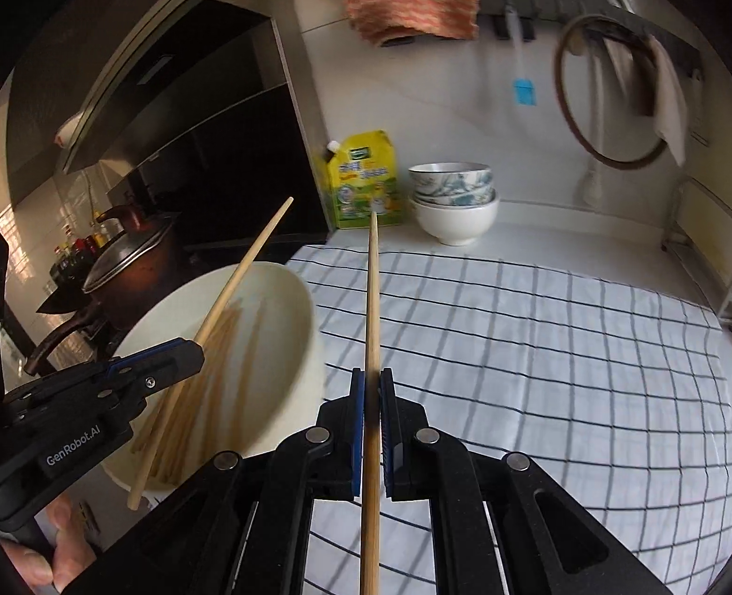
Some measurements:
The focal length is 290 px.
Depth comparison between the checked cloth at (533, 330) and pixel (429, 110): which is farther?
I think pixel (429, 110).
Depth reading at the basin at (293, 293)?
Around 12.2 inches.
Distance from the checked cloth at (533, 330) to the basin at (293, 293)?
Approximately 10.5 inches.
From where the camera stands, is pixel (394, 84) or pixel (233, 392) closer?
Pixel (233, 392) is closer to the camera.
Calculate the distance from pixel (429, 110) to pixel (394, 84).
Around 2.9 inches.
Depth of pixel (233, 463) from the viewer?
Estimated at 2.4 inches.
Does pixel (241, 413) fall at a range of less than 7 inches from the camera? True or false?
False
